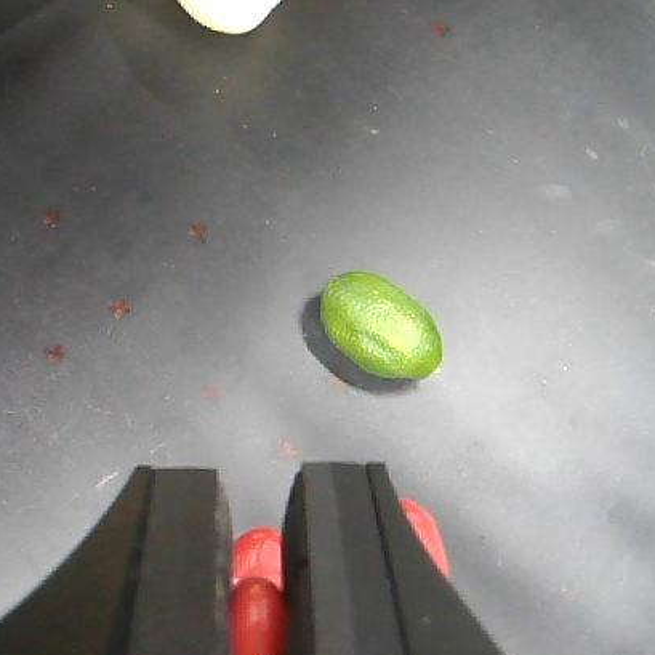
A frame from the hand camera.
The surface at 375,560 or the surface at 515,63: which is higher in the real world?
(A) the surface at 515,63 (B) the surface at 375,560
B
